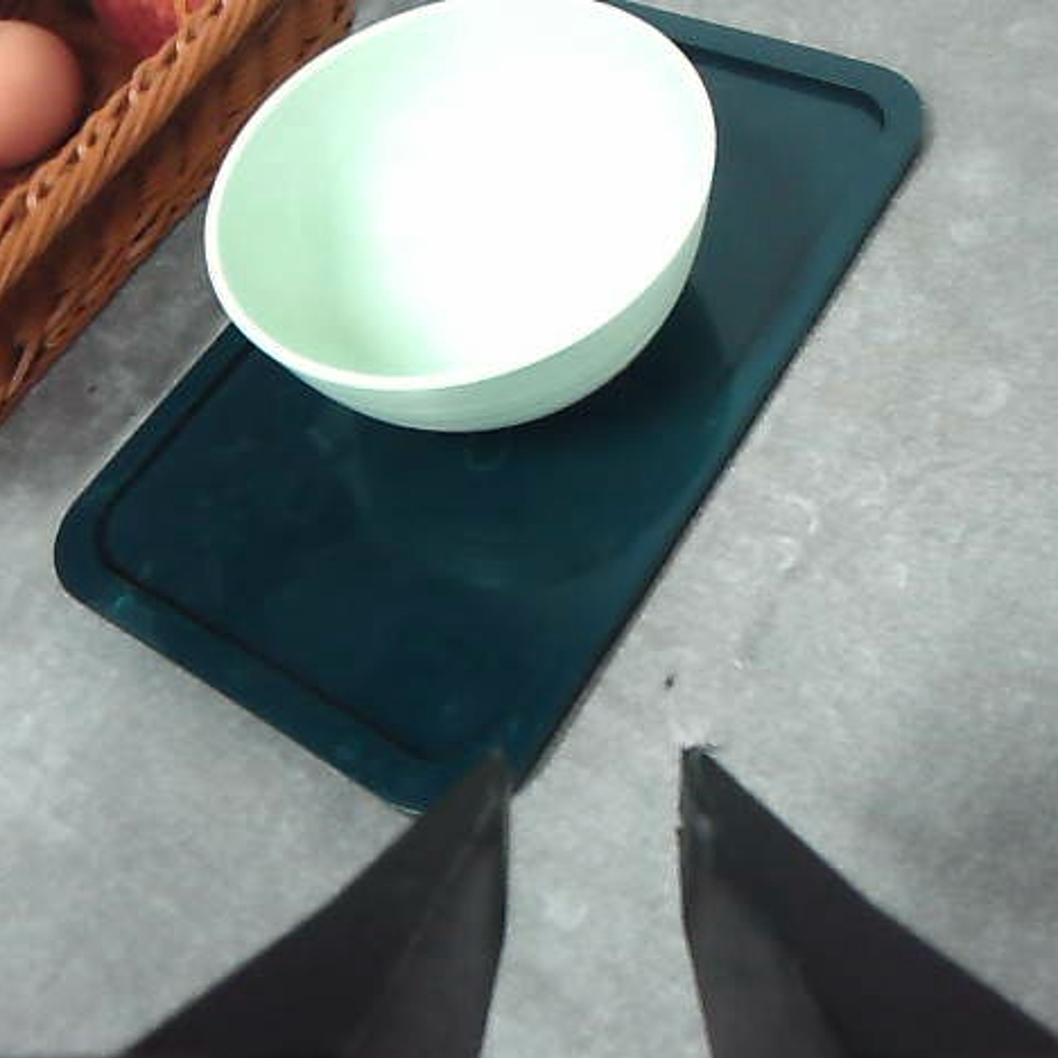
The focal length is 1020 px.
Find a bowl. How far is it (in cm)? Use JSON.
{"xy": [453, 220], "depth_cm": 31.3}
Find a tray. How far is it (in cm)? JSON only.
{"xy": [408, 597], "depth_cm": 27.5}
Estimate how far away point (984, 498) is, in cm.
26.5
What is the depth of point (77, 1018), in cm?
24.5
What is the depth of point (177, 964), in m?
0.247
